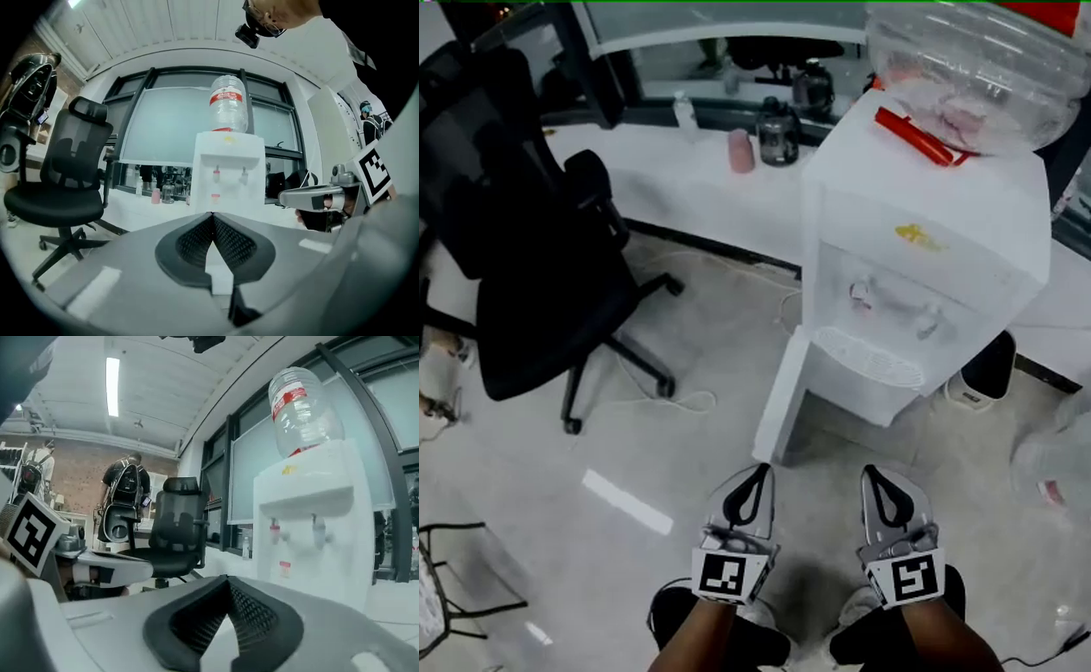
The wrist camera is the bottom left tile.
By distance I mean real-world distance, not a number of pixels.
The spot at [318, 408] lies at a distance from the spot at [166, 593] of about 1.7 ft.
The spot at [145, 544] sits 9.2 ft from the camera.
Seen from the camera, the spot at [182, 424] lies further off than the spot at [199, 508] by about 4.8 ft.
The distance from the camera to the spot at [166, 593] is 0.2 ft.
Of the pair the spot at [318, 408] and the spot at [169, 496], the one farther out is the spot at [169, 496].
Taking depth into account, the spot at [217, 489] and the spot at [169, 496] are 3.4 ft apart.
